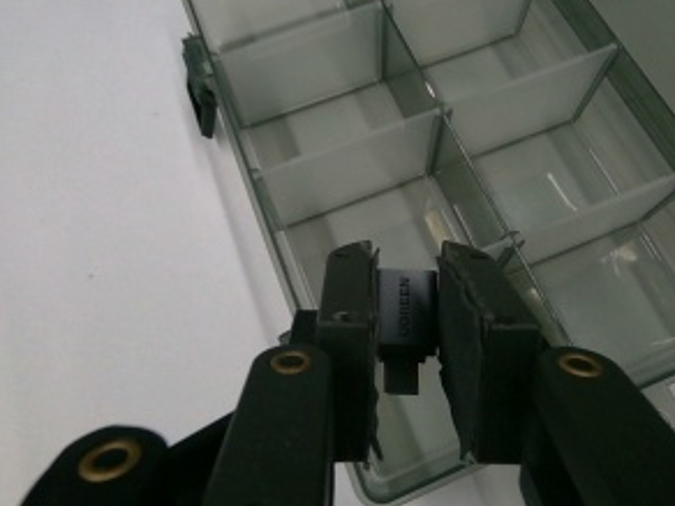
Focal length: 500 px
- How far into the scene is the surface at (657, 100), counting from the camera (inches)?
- Roughly 6.1 inches.
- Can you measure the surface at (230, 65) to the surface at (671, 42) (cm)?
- Roughly 18.1 centimeters.
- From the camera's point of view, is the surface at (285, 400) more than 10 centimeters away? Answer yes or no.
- No.
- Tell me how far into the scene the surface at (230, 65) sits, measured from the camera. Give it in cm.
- Roughly 17.4 centimeters.
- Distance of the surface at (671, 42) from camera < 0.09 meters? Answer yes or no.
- No.
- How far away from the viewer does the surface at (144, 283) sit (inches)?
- Roughly 7.5 inches.
